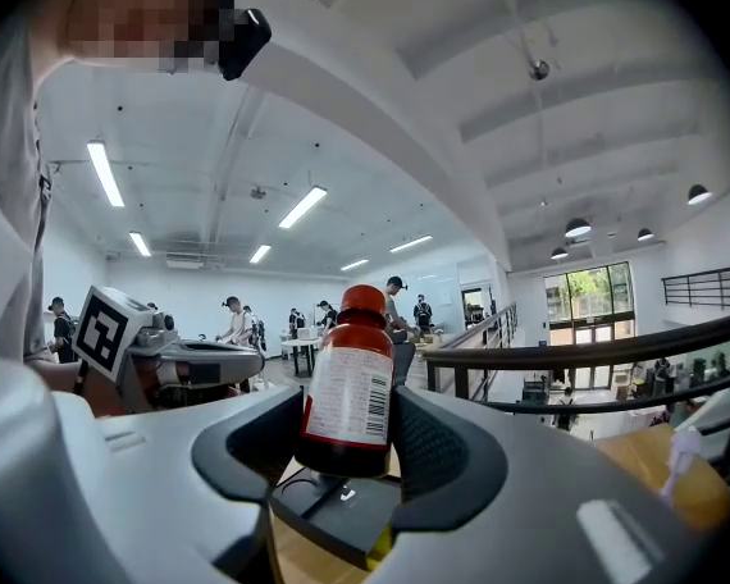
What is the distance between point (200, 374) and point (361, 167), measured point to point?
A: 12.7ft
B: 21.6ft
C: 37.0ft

A: 12.7ft

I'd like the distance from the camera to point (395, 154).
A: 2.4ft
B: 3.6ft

B: 3.6ft

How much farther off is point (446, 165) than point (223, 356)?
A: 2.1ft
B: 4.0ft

B: 4.0ft

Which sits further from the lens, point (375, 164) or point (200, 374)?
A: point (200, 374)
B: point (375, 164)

B: point (375, 164)

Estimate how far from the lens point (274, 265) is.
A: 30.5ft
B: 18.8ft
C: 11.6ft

B: 18.8ft

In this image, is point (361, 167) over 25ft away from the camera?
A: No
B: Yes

A: No

